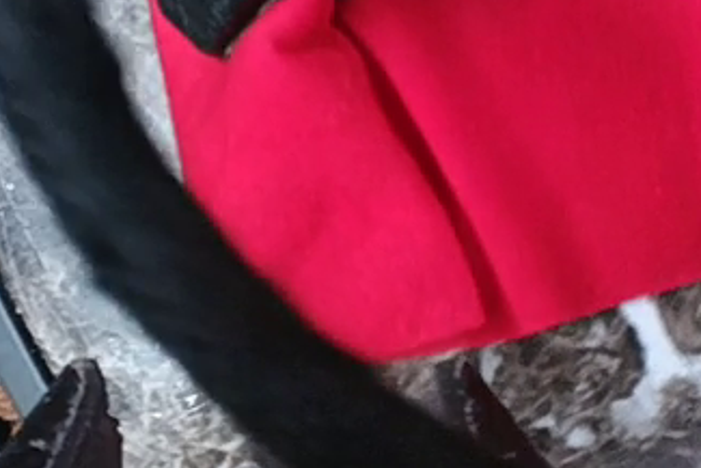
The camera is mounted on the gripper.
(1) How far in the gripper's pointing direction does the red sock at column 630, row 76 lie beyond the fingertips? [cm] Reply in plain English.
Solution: Only counting the approach direction, the red sock at column 630, row 76 is forward of the fingertip plane by 5.4 cm.
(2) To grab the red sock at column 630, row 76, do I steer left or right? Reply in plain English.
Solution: Aligning the TCP with the red sock at column 630, row 76 requires a shift to the right.
